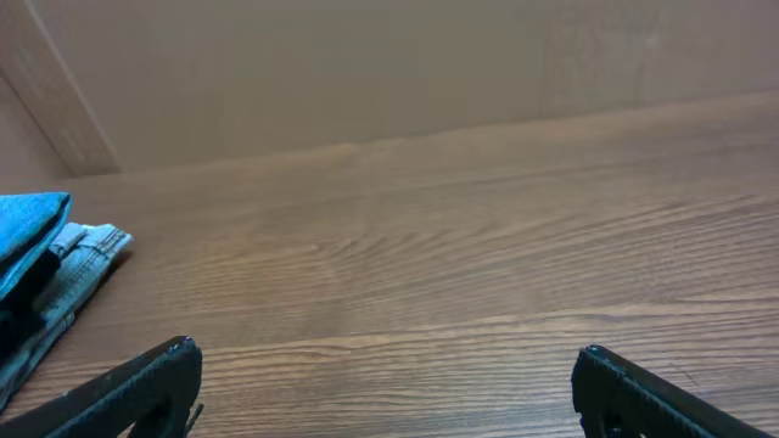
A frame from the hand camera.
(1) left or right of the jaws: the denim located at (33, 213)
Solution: left
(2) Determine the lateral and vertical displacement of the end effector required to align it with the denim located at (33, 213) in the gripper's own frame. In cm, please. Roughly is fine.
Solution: 29 to the left, 6 down
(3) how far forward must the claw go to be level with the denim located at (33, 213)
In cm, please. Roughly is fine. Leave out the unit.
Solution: 22
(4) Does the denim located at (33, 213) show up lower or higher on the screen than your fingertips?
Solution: higher
